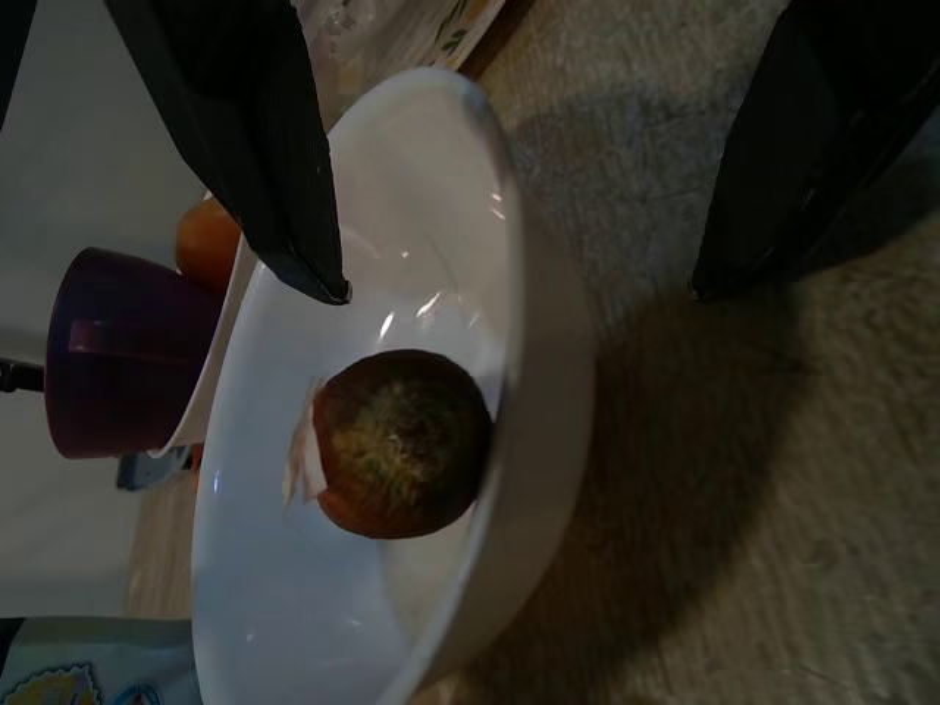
Distance between the white bowl at [345, 602] and the round brown fruit at [398, 444] please
Use meters. Number only.
0.102
Please identify which of the round brown fruit at [398, 444] and the white bowl at [345, 602] is nearest the camera.
round brown fruit
The round brown fruit at [398, 444] width in meters? Number only.
0.024
